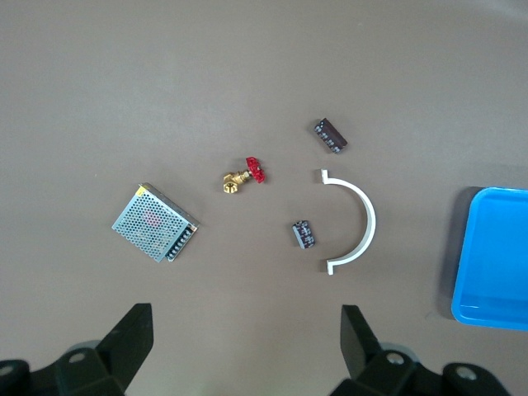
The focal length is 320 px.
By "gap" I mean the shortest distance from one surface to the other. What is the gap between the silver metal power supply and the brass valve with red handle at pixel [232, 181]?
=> 77 mm
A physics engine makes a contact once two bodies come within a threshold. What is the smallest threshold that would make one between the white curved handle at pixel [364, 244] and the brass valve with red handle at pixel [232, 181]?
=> 102 mm
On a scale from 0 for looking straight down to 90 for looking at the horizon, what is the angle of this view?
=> 7°
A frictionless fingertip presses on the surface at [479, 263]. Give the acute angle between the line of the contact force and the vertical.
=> 1°
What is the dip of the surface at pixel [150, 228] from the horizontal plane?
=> 6°
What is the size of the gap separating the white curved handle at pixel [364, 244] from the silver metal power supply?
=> 235 mm
